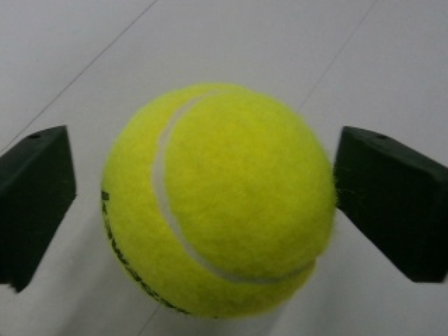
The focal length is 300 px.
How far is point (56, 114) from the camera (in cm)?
13.0
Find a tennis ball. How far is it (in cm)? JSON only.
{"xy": [219, 195], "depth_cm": 6.0}
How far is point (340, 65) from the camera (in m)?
0.14
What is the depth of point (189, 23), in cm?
14.9
